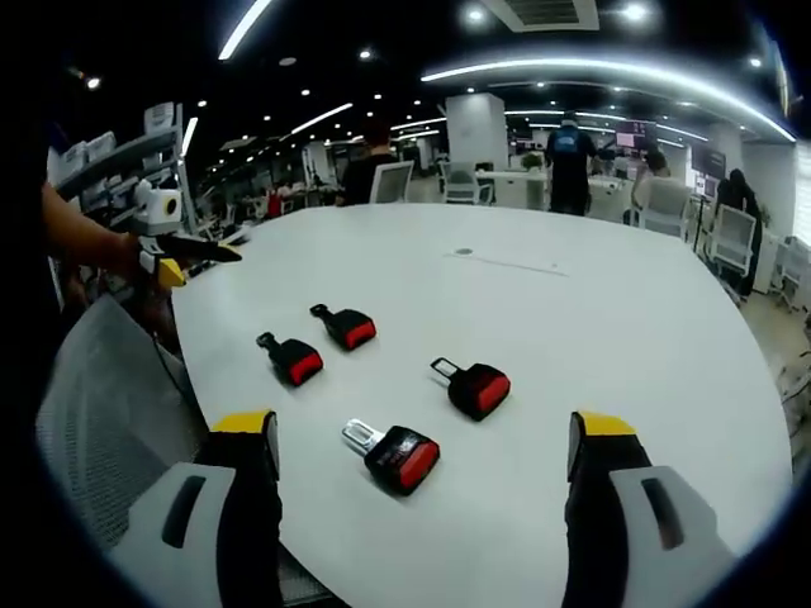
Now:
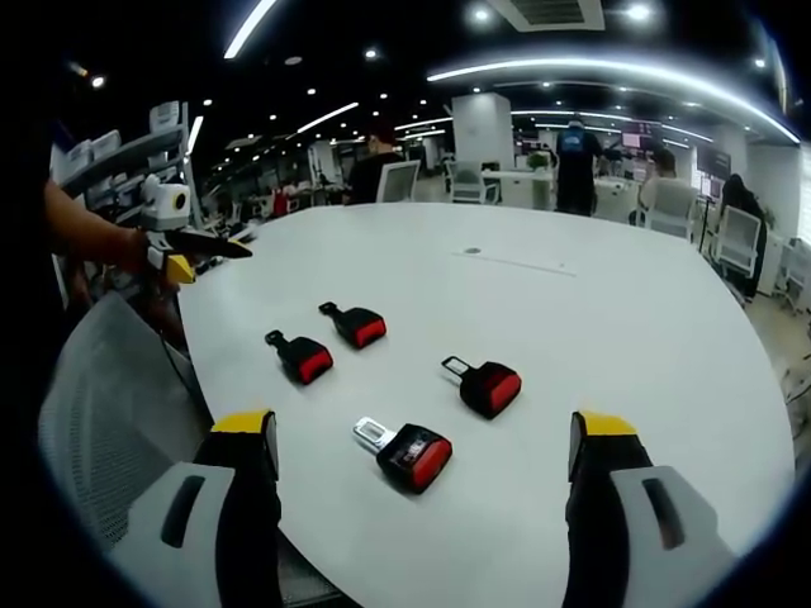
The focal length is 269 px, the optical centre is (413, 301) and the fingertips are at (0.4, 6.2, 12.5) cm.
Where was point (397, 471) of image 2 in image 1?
[384, 473]
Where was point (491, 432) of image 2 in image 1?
[479, 434]
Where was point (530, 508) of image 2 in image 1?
[521, 510]
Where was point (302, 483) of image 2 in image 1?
[292, 483]
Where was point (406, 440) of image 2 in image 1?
[393, 442]
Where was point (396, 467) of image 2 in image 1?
[383, 469]
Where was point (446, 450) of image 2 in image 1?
[434, 452]
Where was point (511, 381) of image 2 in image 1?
[499, 383]
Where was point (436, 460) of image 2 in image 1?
[423, 462]
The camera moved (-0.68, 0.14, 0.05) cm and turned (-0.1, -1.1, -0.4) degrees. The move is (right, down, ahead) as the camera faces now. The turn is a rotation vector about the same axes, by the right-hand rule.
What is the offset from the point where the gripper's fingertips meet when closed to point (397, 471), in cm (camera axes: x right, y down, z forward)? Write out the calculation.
In image 1: (384, 473)
Lens distortion: too large to triangulate
Depth ≈ 17.3 cm
Right of the camera ≈ -1.2 cm
Down from the camera ≈ 12.9 cm
Offset = (right, down, depth) − fingertips = (-1.2, 12.9, 17.3) − (0.4, 6.2, 12.5) = (-1.6, 6.7, 4.8) cm
Would closing now pinch that exact spot? no
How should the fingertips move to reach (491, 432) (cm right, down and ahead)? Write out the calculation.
In image 1: (479, 434)
Lens distortion: too large to triangulate
Depth ≈ 21.7 cm
Right of the camera ≈ 7.0 cm
Down from the camera ≈ 12.0 cm
Offset = (right, down, depth) − fingertips = (7.0, 12.0, 21.7) − (0.4, 6.2, 12.5) = (6.6, 5.8, 9.2) cm
Would closing now pinch that exact spot? no
